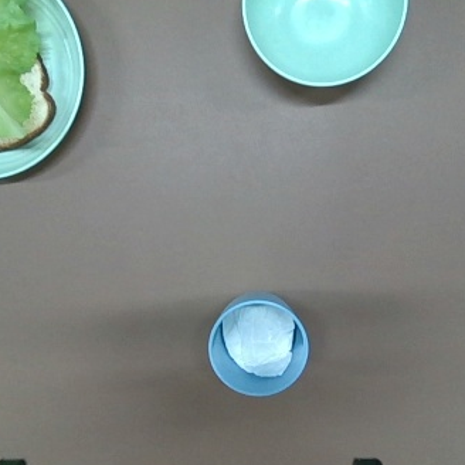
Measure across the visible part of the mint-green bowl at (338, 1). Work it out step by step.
True span: about 13.5 cm
Edges: (243, 1), (407, 1)
Span in pixels = 407 - 243 = 164 px
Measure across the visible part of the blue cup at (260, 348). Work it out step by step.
True span: about 9.0 cm
Edges: (223, 311), (294, 382)
Span in pixels = sqrt((294 - 223)^2 + (382 - 311)^2) = 100 px
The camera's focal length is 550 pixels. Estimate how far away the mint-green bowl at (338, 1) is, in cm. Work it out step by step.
Distance = focal length * true span / span in pixels = 550 * 13.5 / 164 = 45.3 cm
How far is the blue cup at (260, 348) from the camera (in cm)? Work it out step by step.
Distance = focal length * true span / span in pixels = 550 * 9.0 / 100 = 49.5 cm
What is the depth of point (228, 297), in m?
0.54
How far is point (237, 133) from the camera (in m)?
0.52
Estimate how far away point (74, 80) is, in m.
0.51
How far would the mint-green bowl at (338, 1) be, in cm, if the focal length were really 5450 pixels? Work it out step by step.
Distance = focal length * true span / span in pixels = 5450 * 13.5 / 164 = 448.6 cm
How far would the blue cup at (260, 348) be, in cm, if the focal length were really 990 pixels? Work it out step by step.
Distance = focal length * true span / span in pixels = 990 * 9.0 / 100 = 89.1 cm
